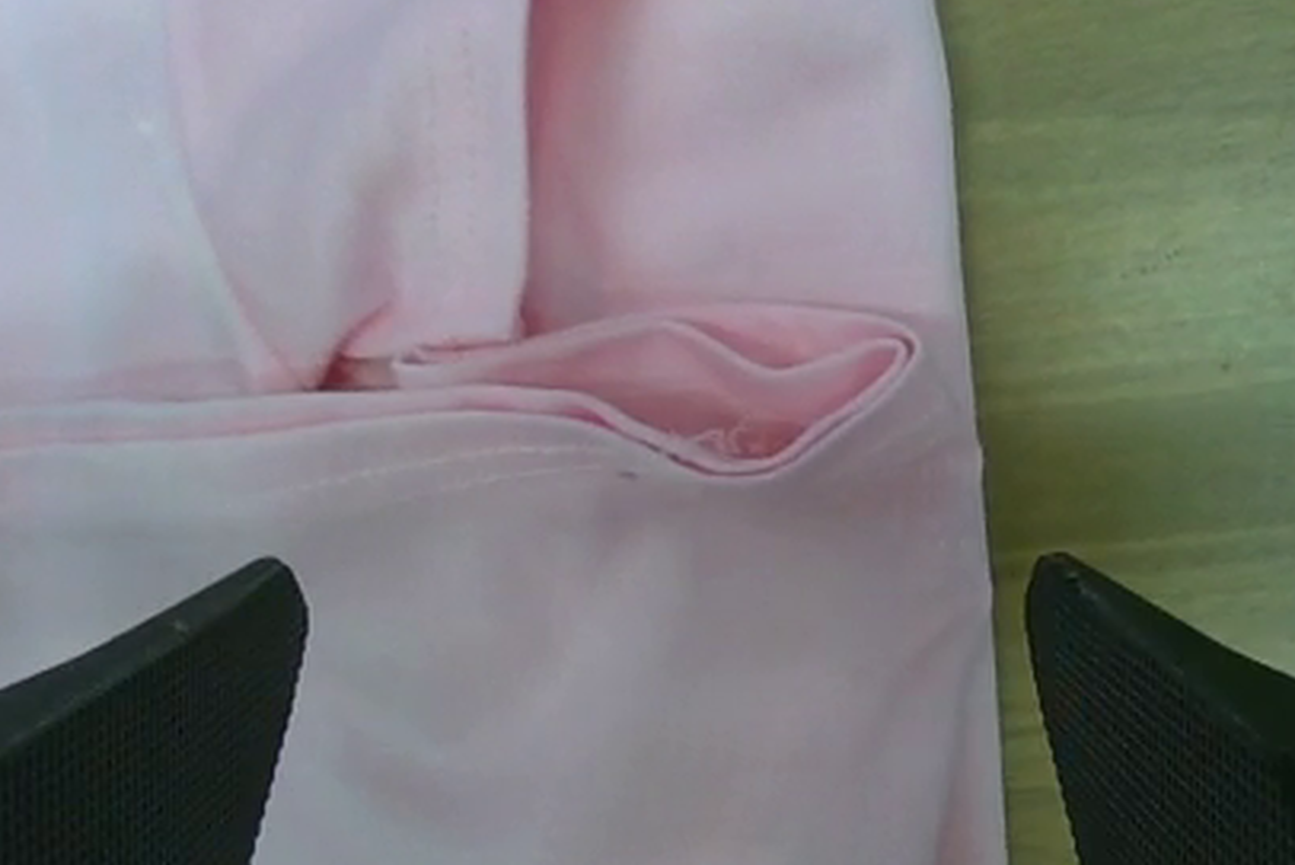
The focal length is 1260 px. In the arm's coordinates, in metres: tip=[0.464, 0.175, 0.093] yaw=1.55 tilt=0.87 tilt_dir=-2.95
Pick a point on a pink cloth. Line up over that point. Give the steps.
Pink cloth: at (368, 81)
Spot straight below the gripper: (775, 521)
Offset right in the picture ≈ -0.058 m
Offset up in the picture ≈ 0.073 m
Picture right, in the arm's axes = (cos(yaw), sin(yaw)) = (cos(1.55), sin(1.55)) = (0.021, 1.000)
Picture up, in the arm's axes = (-sin(yaw), cos(yaw)) = (-1.000, 0.021)
Move = offset right × picture right + offset up × picture up = -0.058 × (0.021, 1.000) + 0.073 × (-1.000, 0.021) = (-0.074, -0.056) m
New position = tip + move = (0.464, 0.175) + (-0.074, -0.056) = (0.390, 0.119) m
Length of the move = √((-0.074)² + (-0.056)²) = 0.093 m
Already lined up (within 0.02 m)? 0.093 ≥ 0.02, so no
